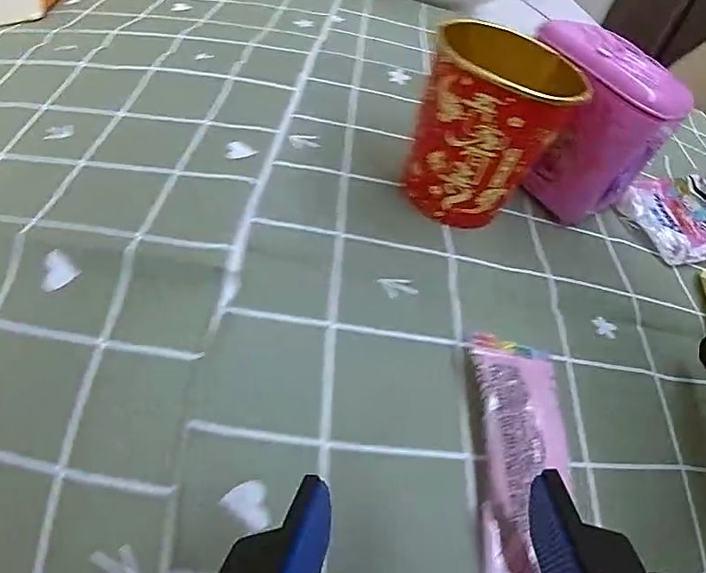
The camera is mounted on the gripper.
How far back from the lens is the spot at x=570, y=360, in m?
0.215
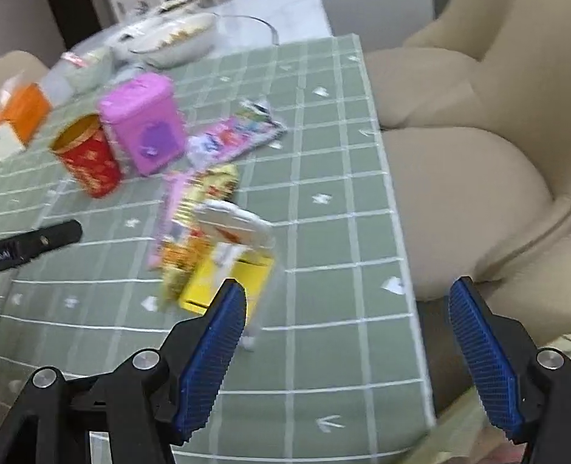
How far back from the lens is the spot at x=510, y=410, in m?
0.062
